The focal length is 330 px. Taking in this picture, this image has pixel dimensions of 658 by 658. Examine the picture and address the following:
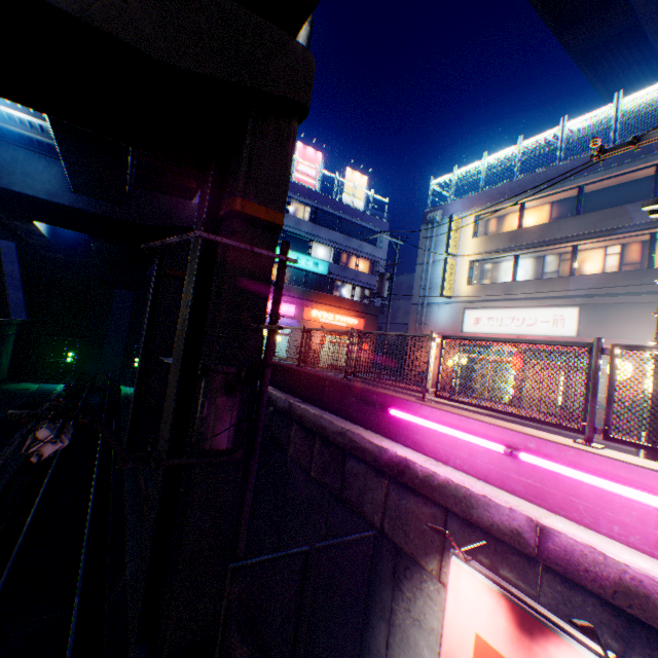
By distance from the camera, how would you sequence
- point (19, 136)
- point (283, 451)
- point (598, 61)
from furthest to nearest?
point (598, 61), point (19, 136), point (283, 451)

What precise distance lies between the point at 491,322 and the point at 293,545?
16.2 m

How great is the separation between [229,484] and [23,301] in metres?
47.8

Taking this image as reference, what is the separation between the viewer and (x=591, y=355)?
399cm

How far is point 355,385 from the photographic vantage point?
7254 mm

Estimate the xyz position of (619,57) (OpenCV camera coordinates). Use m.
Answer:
(21.45, -20.08, 24.30)

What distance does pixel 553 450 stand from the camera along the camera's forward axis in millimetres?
3916

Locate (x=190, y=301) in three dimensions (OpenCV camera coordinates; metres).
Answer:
(-3.60, -0.71, 8.56)

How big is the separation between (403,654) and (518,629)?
274cm

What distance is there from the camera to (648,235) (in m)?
13.8

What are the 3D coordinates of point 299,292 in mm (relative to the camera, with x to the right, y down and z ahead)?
(-2634, -3281, 29578)

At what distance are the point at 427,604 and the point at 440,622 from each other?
9.7 inches

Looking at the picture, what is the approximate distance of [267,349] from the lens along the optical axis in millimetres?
7109

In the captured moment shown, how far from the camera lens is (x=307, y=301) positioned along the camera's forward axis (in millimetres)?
30062

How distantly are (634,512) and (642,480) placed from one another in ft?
1.07

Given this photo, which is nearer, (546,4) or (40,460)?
(40,460)

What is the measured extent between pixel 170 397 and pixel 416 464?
7.02m

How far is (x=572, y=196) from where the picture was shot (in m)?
17.3

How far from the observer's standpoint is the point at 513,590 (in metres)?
3.20

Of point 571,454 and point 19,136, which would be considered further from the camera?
point 19,136

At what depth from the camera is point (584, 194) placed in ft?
55.1

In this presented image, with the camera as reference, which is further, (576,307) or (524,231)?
(524,231)

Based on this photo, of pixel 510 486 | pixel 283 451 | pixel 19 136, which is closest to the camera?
pixel 510 486
